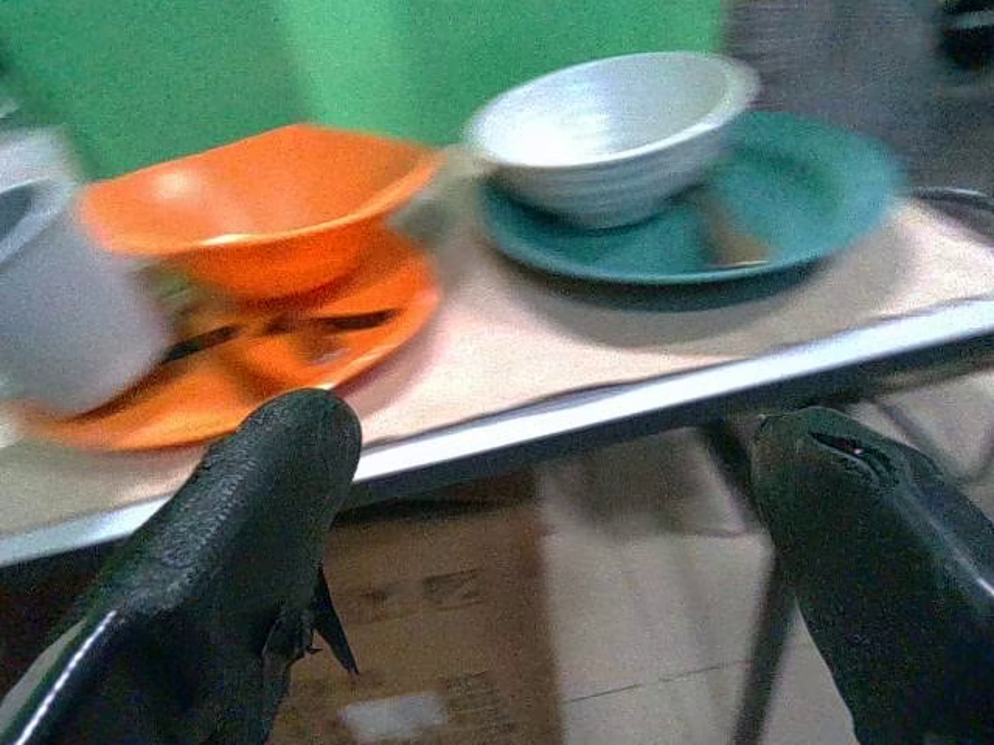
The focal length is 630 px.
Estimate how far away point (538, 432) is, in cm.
27.7
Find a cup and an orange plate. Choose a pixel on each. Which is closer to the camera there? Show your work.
Cup: at (81, 329), depth ≈ 27.4 cm
Orange plate: at (194, 399), depth ≈ 30.8 cm
Comparison: 27.4 < 30.8
Closer: cup
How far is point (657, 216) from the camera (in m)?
0.378
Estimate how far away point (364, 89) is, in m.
0.479
